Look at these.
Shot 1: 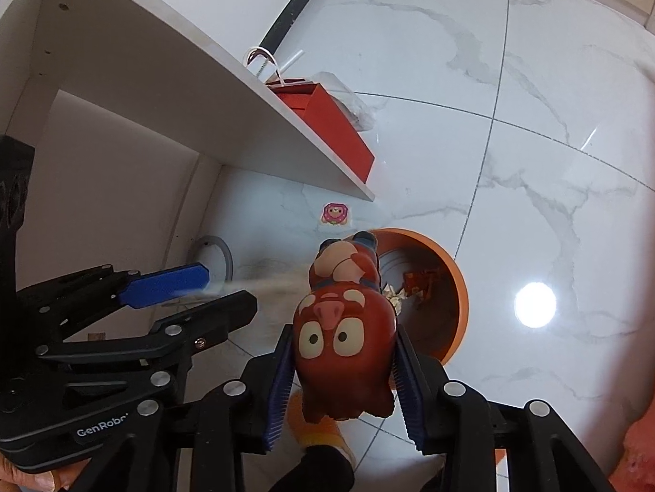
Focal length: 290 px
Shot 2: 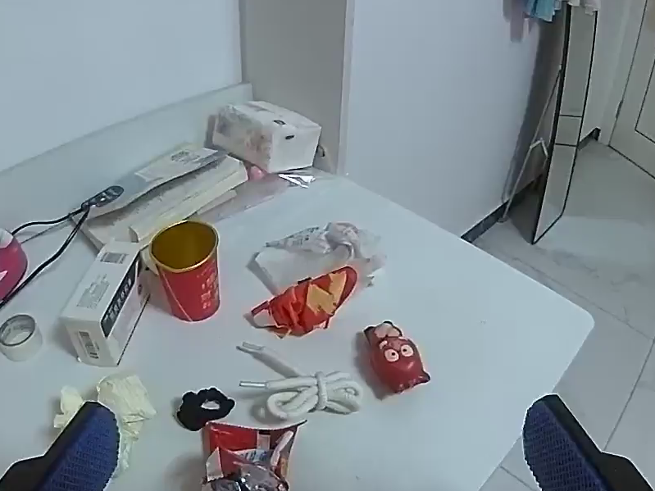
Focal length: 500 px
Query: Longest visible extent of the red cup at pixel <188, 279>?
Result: 98 mm
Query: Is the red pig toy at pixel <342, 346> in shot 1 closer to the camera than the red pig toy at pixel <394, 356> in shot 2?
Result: yes
